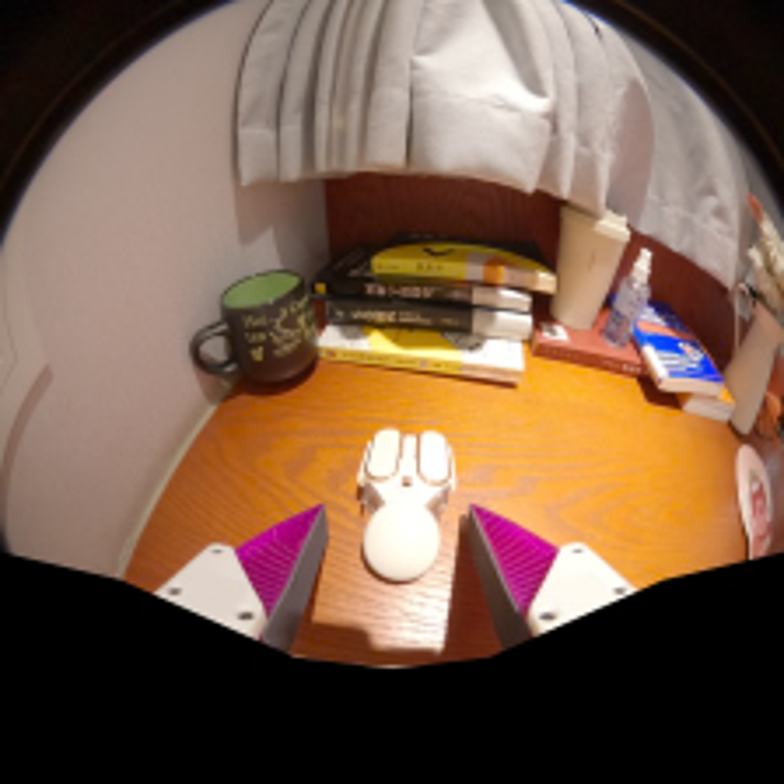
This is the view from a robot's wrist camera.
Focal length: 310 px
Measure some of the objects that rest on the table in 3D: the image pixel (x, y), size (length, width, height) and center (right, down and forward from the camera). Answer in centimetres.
- white computer mouse: [400, 540], [4.4, 4.3, 3.2], [0.6, 9.3, 16.9] cm

